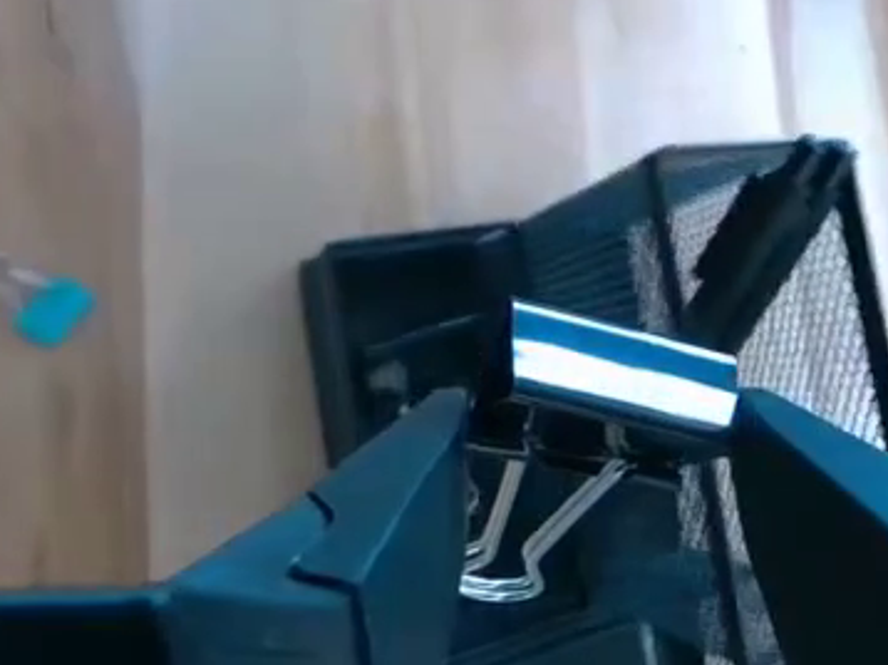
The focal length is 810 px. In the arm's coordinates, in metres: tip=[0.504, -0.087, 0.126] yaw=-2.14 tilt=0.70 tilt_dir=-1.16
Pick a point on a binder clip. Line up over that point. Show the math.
Binder clip: at (594, 395)
Spot straight below the gripper: (611, 420)
Error right in the image: about -0.010 m
Error up in the image: about 0.003 m
Image right, in the arm's axes = (cos(yaw), sin(yaw)) = (cos(-2.14), sin(-2.14)) = (-0.539, -0.842)
Image up, in the arm's axes = (-sin(yaw), cos(yaw)) = (0.842, -0.539)
Move = error right * image right + error up * image up = -0.010 * (-0.539, -0.842) + 0.003 * (0.842, -0.539) = (0.008, 0.007) m
New position = tip + move = (0.504, -0.087) + (0.008, 0.007) = (0.512, -0.080) m
Distance to move = sqrt(0.008^2 + 0.007^2) = 0.011 m
Already lined up (within 0.02 m)? 0.011 < 0.02, so yes
